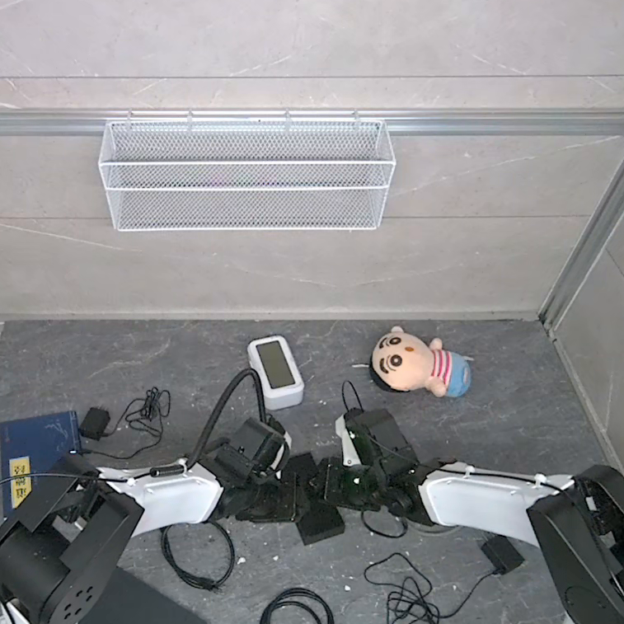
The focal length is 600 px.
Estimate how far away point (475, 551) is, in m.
0.92
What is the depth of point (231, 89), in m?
0.91
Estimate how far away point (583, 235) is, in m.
1.12
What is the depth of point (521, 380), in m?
1.15
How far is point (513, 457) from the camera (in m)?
1.03
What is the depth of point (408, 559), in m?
0.91
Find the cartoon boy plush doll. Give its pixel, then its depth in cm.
(400, 361), 105.7 cm
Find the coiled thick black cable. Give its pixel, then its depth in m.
(297, 595), 0.872 m
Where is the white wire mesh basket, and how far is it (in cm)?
(148, 183), 90.4 cm
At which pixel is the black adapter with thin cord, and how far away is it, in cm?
(147, 415), 107.3 cm
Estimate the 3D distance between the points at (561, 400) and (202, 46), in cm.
87.3
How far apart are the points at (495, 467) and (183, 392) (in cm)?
56.0
